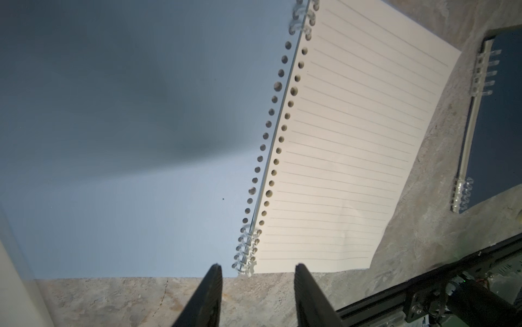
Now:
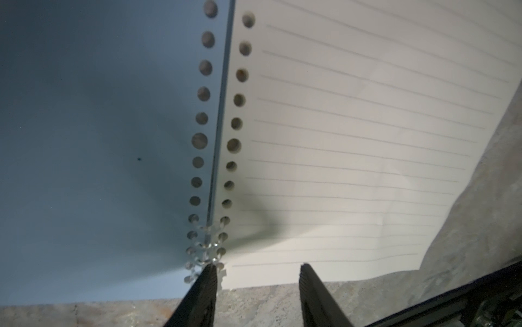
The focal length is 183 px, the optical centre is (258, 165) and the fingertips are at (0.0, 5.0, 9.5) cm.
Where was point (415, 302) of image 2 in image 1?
[369, 294]
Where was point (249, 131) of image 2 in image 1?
[277, 186]
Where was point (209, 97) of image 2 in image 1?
[259, 171]
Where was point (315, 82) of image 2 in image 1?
[309, 164]
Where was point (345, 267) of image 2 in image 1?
[323, 263]
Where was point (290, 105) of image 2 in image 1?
[297, 174]
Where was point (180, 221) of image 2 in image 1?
[235, 231]
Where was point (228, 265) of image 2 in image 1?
[257, 258]
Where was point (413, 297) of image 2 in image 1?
[368, 290]
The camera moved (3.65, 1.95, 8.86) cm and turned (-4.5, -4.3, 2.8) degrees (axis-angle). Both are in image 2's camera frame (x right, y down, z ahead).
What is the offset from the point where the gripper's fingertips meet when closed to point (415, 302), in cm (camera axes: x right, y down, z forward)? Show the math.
Match in image 1: (369, 294)
Lens distortion: small, but non-square pixels can throw off triangulation
Depth ~ 18.6 cm
Right of the camera ~ 16.1 cm
Down from the camera ~ 13.0 cm
From the fingertips = (right, down, depth) - fingertips = (16.1, 13.0, 18.6) - (0.0, 5.0, 9.5) = (16.1, 8.0, 9.1) cm
Between the fingers? no
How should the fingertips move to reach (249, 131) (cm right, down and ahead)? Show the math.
Match in image 1: (277, 186)
Lens distortion: small
Without the rotation = (277, 186) rotated by (4.5, 4.3, -2.8) degrees = (292, 170)
Shift in x = 292 - 249 = 43 px
Pixels from centre = 292 - 258 = 34 px
Depth = (focal length * move right - pixels from centre * move ahead) / shift = (183 * 3.65 - 34 * 8.86) / 43 = (667.95 - 301.24) / 43 = 366.71 / 43 = 8.5 cm
Right of the camera = (x - centre x) * depth / focal length = (249 - 258) * 8.5 / 183 = -0.4 cm
Down from the camera = (y - centre y) * depth / focal length = (131 - 165) * 8.5 / 183 = -1.6 cm
From the fingertips = (right, down, depth) - fingertips = (-0.4, -1.6, 8.5) - (0.0, 5.0, 9.5) = (-0.4, -6.6, -1.0) cm
Between the fingers? no
